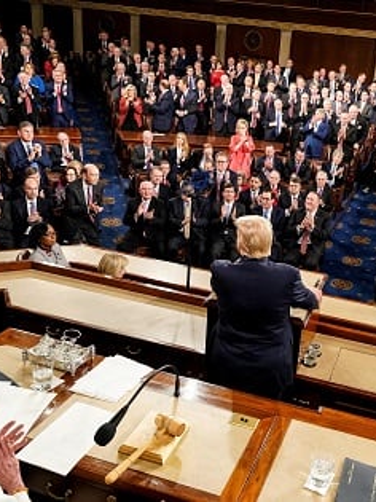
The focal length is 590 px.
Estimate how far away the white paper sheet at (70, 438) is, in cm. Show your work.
Opposite edges: (99, 407), (39, 467)
Real span across the line of sight ~ 30.9 cm
Span in the image = sqrt((99 - 39)**2 + (467 - 407)**2) = 85 px
Distance = focal length * real span / span in the image = 590 * 30.9 / 85 = 214.5 cm
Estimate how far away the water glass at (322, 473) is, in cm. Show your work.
Opposite edges: (328, 457), (315, 493)
Real span across the line of sight ~ 13.3 cm
Span in the image = sqrt((328 - 315)**2 + (493 - 457)**2) = 38 px
Distance = focal length * real span / span in the image = 590 * 13.3 / 38 = 206.5 cm
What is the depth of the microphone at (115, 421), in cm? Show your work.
Opposite edges: (94, 433), (180, 375)
Real span across the line of sight ~ 33.5 cm
Span in the image = sqrt((180 - 94)**2 + (433 - 375)**2) = 104 px
Distance = focal length * real span / span in the image = 590 * 33.5 / 104 = 190.0 cm
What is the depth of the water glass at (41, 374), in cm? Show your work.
Opposite edges: (43, 362), (43, 391)
Real span across the line of sight ~ 12.1 cm
Span in the image = 391 - 362 = 29 px
Distance = focal length * real span / span in the image = 590 * 12.1 / 29 = 246.2 cm
